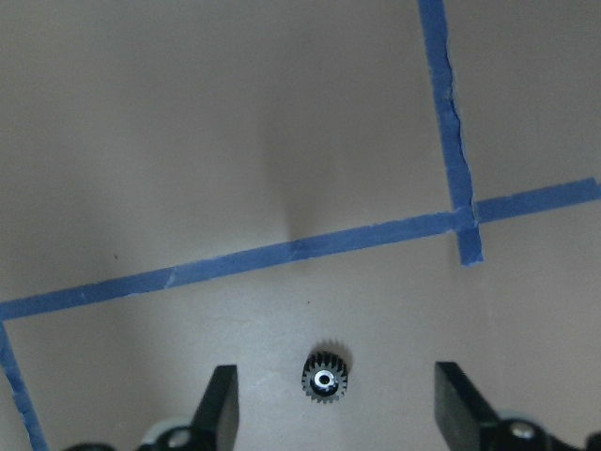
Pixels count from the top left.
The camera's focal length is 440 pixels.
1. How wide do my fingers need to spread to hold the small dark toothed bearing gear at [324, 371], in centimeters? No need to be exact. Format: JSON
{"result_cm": 2}
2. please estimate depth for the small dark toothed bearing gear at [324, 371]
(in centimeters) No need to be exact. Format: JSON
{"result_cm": 21}
